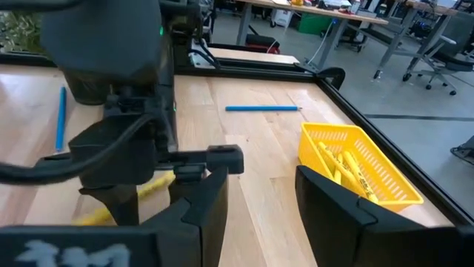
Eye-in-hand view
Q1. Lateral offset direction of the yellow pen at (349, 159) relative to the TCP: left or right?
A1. right

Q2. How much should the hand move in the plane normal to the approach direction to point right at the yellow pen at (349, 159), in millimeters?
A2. right: 168 millimeters, down: 117 millimeters

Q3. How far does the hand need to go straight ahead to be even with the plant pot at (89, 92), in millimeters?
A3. 275 millimeters

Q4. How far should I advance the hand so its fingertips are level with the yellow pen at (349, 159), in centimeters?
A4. 24.6 centimeters

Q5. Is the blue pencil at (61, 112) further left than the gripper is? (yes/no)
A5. yes

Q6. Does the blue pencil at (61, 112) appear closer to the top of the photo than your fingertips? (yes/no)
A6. yes

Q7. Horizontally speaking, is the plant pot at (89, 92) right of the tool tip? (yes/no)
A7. no

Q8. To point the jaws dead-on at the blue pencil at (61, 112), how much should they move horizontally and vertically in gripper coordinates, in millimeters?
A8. left: 283 millimeters, down: 41 millimeters

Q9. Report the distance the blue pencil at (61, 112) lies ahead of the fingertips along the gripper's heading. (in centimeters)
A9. 25.5 centimeters

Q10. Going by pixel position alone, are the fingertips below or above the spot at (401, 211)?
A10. above

